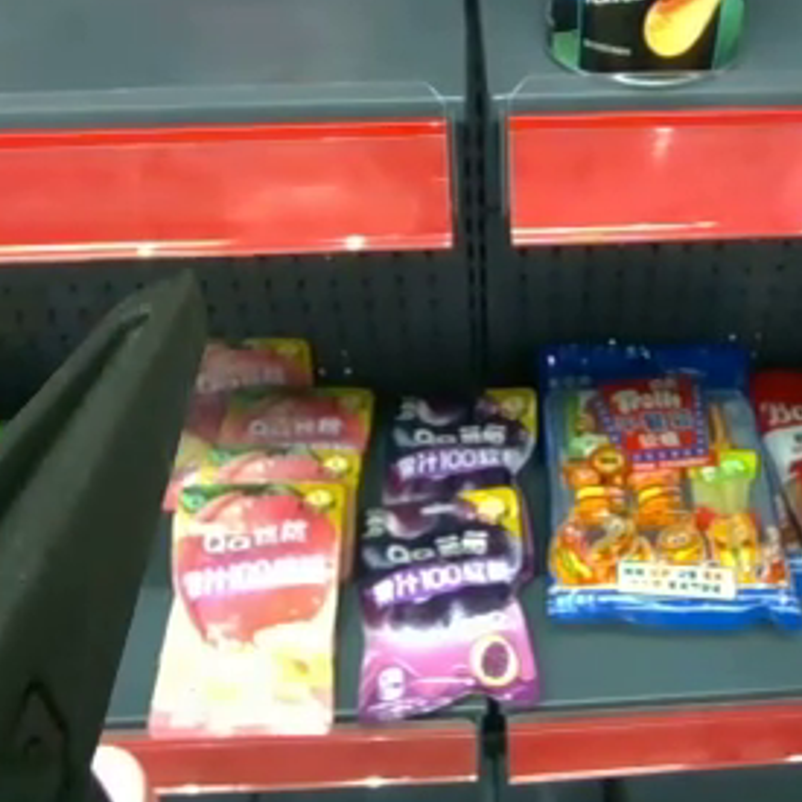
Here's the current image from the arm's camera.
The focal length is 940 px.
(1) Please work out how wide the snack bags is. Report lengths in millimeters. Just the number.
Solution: 118
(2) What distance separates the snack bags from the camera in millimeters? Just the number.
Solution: 627
